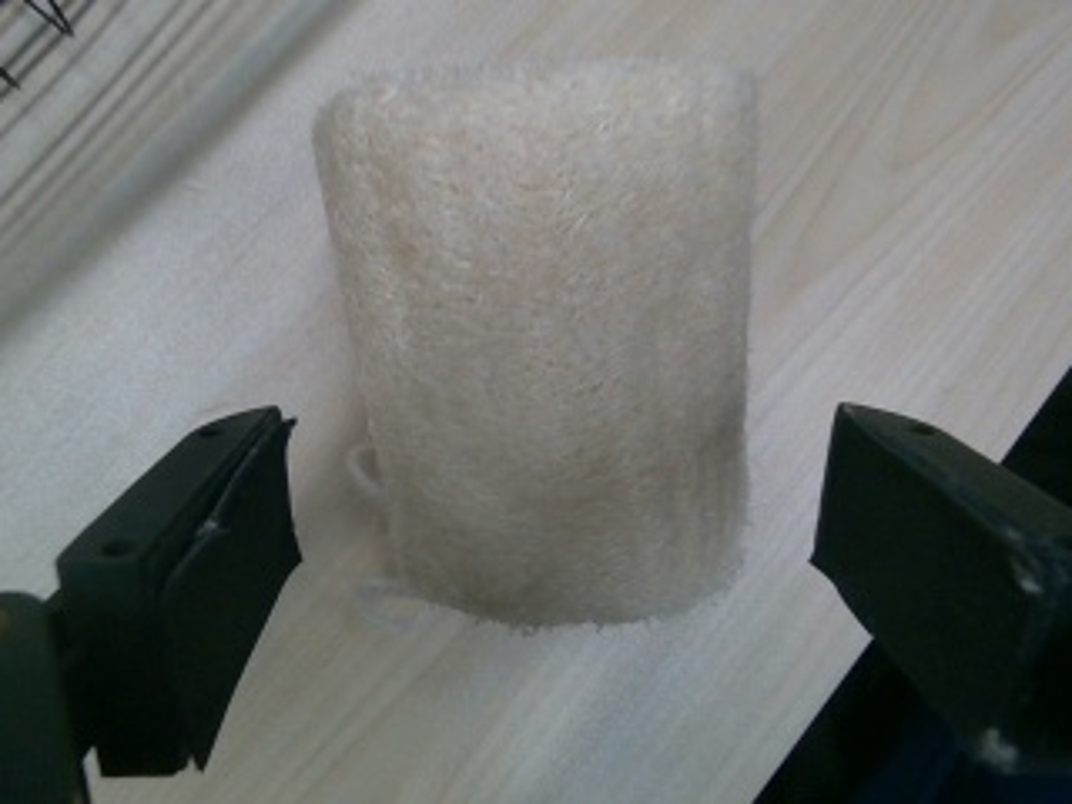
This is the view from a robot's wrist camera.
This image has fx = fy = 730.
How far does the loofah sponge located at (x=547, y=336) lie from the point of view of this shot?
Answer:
9.1 cm
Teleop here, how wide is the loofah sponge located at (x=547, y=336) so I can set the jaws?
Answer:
5.6 cm
